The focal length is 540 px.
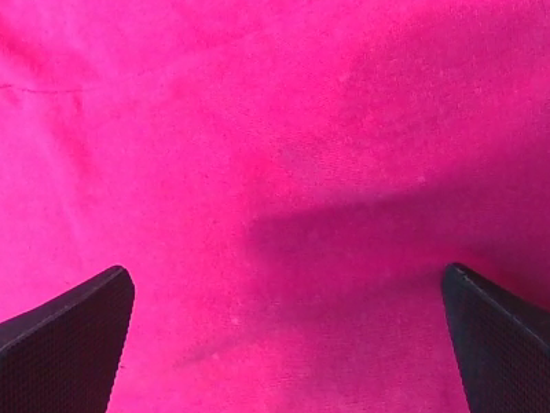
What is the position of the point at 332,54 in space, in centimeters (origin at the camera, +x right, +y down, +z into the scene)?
(1.6, -4.3, 15.3)

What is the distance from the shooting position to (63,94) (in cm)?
21.2

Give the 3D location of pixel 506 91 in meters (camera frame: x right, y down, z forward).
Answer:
(0.057, -0.028, 0.130)

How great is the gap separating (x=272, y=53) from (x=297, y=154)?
32mm

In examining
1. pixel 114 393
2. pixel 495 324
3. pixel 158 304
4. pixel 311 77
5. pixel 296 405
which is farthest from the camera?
pixel 114 393

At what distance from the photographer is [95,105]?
0.672 feet

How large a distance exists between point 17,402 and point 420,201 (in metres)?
0.106

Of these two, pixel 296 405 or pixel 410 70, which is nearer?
pixel 410 70

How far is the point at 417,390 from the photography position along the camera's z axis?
0.159 metres

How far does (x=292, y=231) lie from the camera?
0.171 metres

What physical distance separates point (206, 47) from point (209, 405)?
12.7 cm

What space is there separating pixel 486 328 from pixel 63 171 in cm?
17.1

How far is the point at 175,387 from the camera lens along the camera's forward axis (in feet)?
0.679

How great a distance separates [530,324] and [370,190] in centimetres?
6.7

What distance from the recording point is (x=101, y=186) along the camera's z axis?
21.0 cm

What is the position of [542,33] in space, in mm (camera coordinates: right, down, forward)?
(64, -41, 125)

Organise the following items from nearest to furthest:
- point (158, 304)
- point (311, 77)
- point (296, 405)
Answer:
point (311, 77) < point (296, 405) < point (158, 304)

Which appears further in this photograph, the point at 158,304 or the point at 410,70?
the point at 158,304

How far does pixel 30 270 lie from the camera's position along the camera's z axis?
9.39 inches

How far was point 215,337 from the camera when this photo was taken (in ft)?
0.635

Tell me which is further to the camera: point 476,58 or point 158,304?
point 158,304

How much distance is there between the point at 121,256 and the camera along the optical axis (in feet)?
0.690

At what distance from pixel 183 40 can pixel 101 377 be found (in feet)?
0.357
